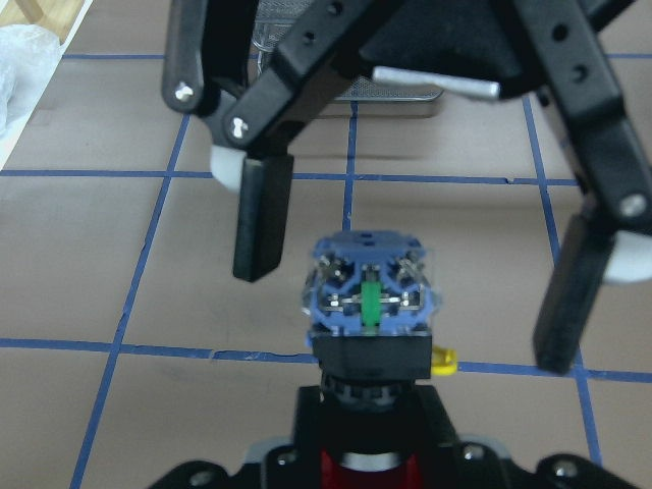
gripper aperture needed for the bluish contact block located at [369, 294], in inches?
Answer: about 1.3 inches
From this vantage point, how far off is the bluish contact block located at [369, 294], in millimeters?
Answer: about 124 millimeters
